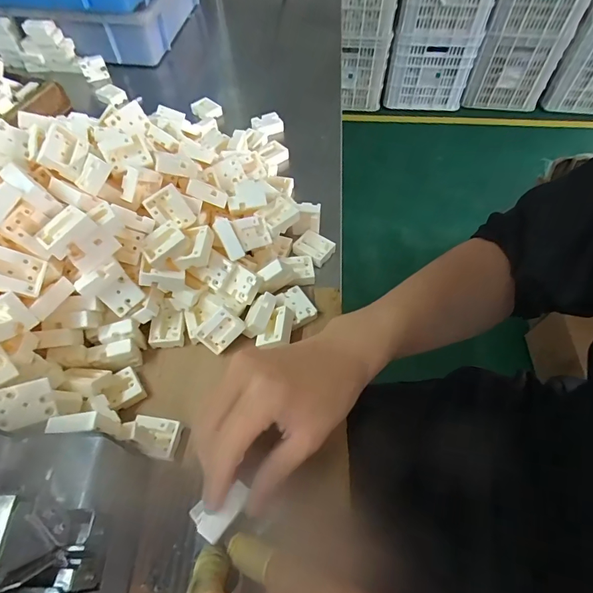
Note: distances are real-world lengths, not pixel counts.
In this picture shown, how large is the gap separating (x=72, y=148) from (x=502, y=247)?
366 mm

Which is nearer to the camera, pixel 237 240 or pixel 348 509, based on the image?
pixel 348 509

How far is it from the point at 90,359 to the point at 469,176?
179.5 centimetres

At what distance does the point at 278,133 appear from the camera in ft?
1.717

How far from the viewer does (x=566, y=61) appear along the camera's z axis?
170.7cm

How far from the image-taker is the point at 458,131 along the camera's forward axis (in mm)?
1758

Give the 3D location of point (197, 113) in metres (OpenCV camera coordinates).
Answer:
(-0.139, -0.253, 0.554)

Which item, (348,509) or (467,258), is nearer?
(348,509)

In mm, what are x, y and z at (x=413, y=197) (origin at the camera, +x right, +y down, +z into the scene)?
(525, -440, 1772)

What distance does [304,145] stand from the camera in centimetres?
112.7

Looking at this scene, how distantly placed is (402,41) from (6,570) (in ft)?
6.778

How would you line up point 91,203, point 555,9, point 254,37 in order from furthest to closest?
1. point 555,9
2. point 254,37
3. point 91,203

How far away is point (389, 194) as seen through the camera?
1780 mm

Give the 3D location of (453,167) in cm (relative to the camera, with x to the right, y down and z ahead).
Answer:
(68.5, -55.6, 173.3)

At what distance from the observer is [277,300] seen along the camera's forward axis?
351 millimetres

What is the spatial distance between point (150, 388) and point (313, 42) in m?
0.880

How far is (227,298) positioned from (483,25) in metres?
1.892

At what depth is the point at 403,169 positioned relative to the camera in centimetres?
175.4

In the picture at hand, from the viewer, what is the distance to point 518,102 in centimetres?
197.3

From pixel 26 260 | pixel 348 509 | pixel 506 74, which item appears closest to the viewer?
pixel 348 509

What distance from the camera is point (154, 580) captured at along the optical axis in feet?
0.788

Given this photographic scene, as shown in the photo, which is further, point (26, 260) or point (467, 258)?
point (467, 258)

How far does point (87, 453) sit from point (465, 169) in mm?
1860
